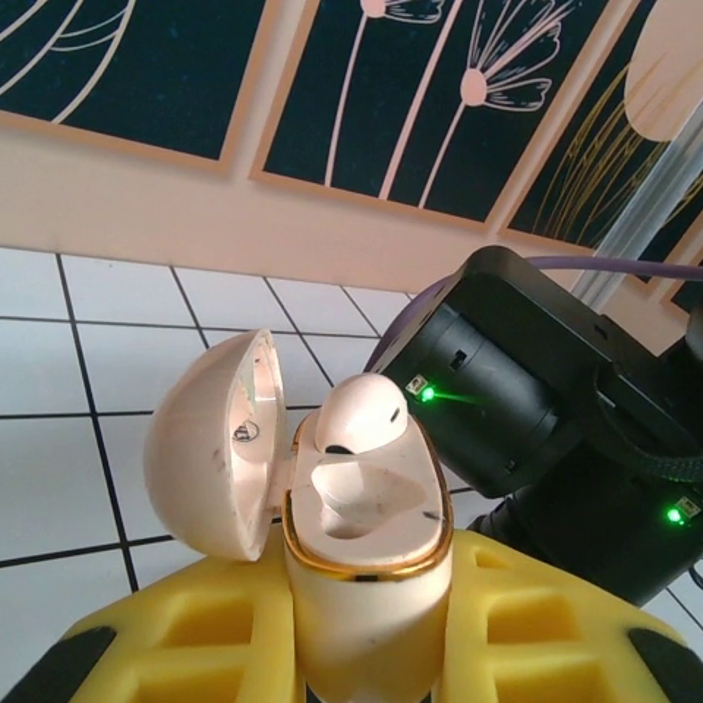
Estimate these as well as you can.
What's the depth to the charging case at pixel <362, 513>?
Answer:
80 mm
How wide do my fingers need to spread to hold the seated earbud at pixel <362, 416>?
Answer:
14 mm
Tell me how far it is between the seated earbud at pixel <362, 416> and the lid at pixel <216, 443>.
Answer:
31 mm
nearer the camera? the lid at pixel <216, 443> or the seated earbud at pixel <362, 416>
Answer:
the lid
